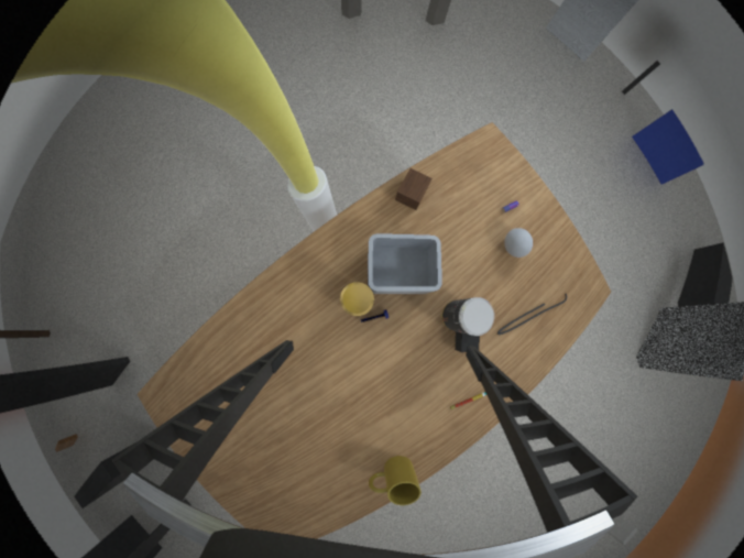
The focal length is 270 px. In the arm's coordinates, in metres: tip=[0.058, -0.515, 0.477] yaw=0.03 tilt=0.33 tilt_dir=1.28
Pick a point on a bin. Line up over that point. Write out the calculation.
Bin: at (404, 263)
Spot straight below the gripper: (369, 322)
Gap right in the picture ≈ 0.069 m
Gap up in the picture ≈ 0.123 m
Picture right, in the arm's axes = (cos(yaw), sin(yaw)) = (cos(0.03), sin(0.03)) = (1.000, 0.030)
Picture up, in the arm's axes = (-sin(yaw), cos(yaw)) = (-0.030, 1.000)
Move = gap right × picture right + gap up × picture up = 0.069 × (1.000, 0.030) + 0.123 × (-0.030, 1.000) = (0.065, 0.125) m
Goal = tip + move = (0.058, -0.515) + (0.065, 0.125) = (0.123, -0.390) m
Length of the move = √(0.065² + 0.125²) = 0.141 m
Lined up to begin with (within 0.02 m)? 0.141 ≥ 0.02, so no
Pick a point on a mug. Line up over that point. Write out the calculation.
Mug: at (397, 474)
Spot straight below the gripper: (369, 322)
Gap right in the picture ≈ 0.056 m
Gap up in the picture ≈ -0.309 m
Picture right, in the arm's axes = (cos(yaw), sin(yaw)) = (cos(0.03), sin(0.03)) = (1.000, 0.030)
Picture up, in the arm's axes = (-sin(yaw), cos(yaw)) = (-0.030, 1.000)
Move = gap right × picture right + gap up × picture up = 0.056 × (1.000, 0.030) + (-0.309) × (-0.030, 1.000) = (0.065, -0.307) m
Goal = tip + move = (0.058, -0.515) + (0.065, -0.307) = (0.123, -0.822) m
Length of the move = √(0.065² + (-0.307)²) = 0.314 m
Lined up to begin with (within 0.02 m)? 0.314 ≥ 0.02, so no
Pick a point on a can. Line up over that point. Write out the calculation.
Can: at (357, 298)
Spot straight below the gripper: (369, 322)
Gap right in the picture ≈ -0.023 m
Gap up in the picture ≈ 0.042 m
Picture right, in the arm's axes = (cos(yaw), sin(yaw)) = (cos(0.03), sin(0.03)) = (1.000, 0.030)
Picture up, in the arm's axes = (-sin(yaw), cos(yaw)) = (-0.030, 1.000)
Move = gap right × picture right + gap up × picture up = -0.023 × (1.000, 0.030) + 0.042 × (-0.030, 1.000) = (-0.024, 0.041) m
Goal = tip + move = (0.058, -0.515) + (-0.024, 0.041) = (0.034, -0.474) m
Length of the move = √((-0.024)² + 0.041²) = 0.048 m
Lined up to begin with (within 0.02 m)? 0.048 ≥ 0.02, so no
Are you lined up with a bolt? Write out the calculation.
Bolt: at (378, 316)
Spot straight below the gripper: (369, 322)
Gap right in the picture ≈ 0.015 m
Gap up in the picture ≈ 0.013 m
Picture right, in the arm's axes = (cos(yaw), sin(yaw)) = (cos(0.03), sin(0.03)) = (1.000, 0.030)
Picture up, in the arm's axes = (-sin(yaw), cos(yaw)) = (-0.030, 1.000)
Move = gap right × picture right + gap up × picture up = 0.015 × (1.000, 0.030) + 0.013 × (-0.030, 1.000) = (0.015, 0.013) m
Goal = tip + move = (0.058, -0.515) + (0.015, 0.013) = (0.073, -0.502) m
Length of the move = √(0.015² + 0.013²) = 0.01985 m
Lined up (within 0.02 m)? 0.01985 < 0.02, so yes
